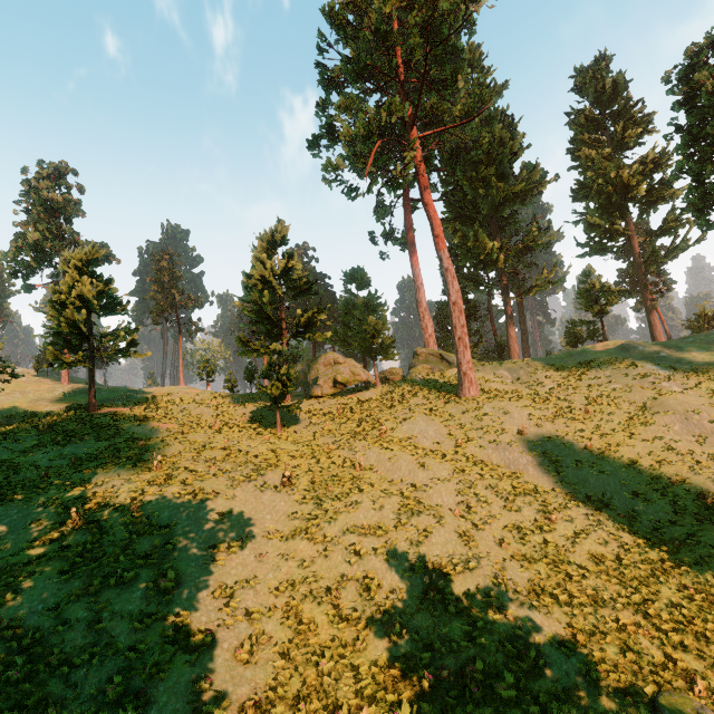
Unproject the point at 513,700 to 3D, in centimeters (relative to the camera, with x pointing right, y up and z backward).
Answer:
(407, -891, -927)

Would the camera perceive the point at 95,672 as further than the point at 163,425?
No

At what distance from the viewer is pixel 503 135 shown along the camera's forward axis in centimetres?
4828

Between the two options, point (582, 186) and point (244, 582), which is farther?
point (582, 186)

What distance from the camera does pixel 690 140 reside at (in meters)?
25.8

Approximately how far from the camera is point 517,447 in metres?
21.0

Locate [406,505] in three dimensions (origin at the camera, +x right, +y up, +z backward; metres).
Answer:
(2.24, -6.71, -16.08)

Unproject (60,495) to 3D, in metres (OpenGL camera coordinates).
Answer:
(-12.65, -5.93, -15.25)

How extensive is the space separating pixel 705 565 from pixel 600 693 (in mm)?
8198

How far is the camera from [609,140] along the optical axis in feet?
155

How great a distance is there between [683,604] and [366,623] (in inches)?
426

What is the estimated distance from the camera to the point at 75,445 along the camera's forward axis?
19.9 m

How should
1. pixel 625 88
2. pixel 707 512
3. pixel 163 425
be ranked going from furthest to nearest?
pixel 625 88 → pixel 163 425 → pixel 707 512

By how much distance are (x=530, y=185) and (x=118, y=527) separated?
5582cm

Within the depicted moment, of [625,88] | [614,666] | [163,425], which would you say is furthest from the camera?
[625,88]

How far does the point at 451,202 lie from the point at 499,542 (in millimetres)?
48013

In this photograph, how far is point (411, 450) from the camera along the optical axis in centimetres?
2041

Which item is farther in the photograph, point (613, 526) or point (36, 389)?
point (36, 389)

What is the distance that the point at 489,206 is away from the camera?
1892 inches

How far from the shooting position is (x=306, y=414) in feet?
88.7

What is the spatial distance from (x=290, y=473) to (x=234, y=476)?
8.95 ft

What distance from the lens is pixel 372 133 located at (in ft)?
94.2

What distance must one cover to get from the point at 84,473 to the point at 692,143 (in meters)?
43.6
